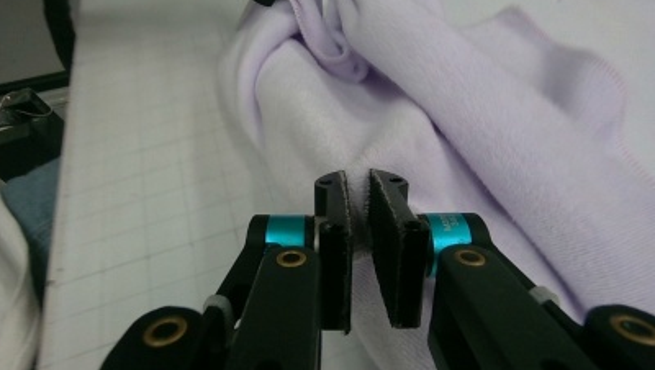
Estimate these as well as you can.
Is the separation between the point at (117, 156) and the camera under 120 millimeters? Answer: no
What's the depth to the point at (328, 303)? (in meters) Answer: approximately 0.082 meters
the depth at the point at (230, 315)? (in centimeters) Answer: approximately 6.6 centimeters
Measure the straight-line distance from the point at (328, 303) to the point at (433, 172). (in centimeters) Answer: approximately 8.5 centimeters
